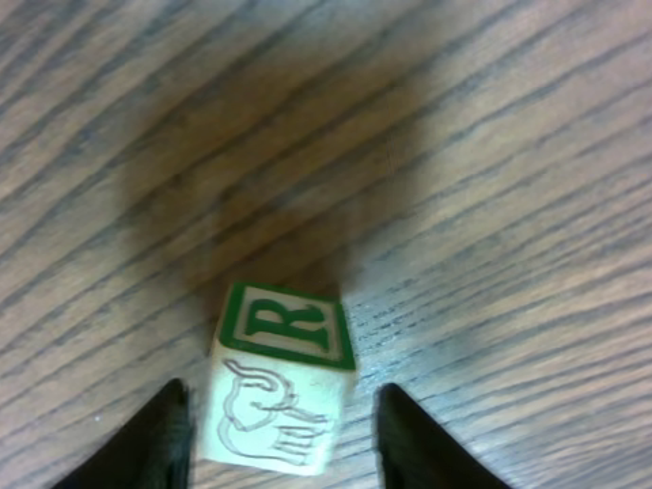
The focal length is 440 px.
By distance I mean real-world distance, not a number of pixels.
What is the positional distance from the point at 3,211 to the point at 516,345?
0.453 feet

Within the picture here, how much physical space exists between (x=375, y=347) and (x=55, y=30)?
0.353 ft

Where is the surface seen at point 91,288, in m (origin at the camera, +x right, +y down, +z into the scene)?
(-0.061, 0.011, 0.110)

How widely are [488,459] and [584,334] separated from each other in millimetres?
50

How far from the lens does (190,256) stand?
109 millimetres

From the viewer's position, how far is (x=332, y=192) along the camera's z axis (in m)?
0.11

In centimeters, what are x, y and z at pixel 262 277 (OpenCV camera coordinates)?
(-1.6, 0.9, 11.3)

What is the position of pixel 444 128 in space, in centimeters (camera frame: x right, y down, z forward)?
(2.7, -2.6, 10.2)

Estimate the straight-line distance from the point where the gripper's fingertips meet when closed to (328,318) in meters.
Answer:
0.02

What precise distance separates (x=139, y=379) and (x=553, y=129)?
125mm

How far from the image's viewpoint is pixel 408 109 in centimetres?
10.0

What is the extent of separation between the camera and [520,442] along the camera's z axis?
0.461 ft

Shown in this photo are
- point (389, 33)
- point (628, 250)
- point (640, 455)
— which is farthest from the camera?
point (640, 455)

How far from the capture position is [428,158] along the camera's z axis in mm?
104

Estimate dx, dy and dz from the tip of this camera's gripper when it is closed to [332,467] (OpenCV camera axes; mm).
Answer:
(9, 36, 45)

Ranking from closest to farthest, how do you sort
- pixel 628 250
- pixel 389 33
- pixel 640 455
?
1. pixel 389 33
2. pixel 628 250
3. pixel 640 455

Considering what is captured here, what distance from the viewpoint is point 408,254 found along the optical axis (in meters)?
0.11

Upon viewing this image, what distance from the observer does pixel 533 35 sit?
0.10 m

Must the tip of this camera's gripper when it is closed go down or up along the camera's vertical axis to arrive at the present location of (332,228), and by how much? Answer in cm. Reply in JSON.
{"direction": "up", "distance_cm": 3.8}

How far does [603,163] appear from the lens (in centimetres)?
10.8

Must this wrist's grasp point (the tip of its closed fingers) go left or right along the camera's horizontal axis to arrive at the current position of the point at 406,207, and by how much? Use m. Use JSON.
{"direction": "right", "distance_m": 0.026}

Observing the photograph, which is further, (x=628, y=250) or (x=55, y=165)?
(x=628, y=250)

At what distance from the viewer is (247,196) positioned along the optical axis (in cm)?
10.4

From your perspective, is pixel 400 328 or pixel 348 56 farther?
pixel 400 328

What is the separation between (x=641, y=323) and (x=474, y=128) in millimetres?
76

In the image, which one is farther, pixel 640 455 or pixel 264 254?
pixel 640 455

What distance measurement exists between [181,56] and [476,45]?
2.48 inches
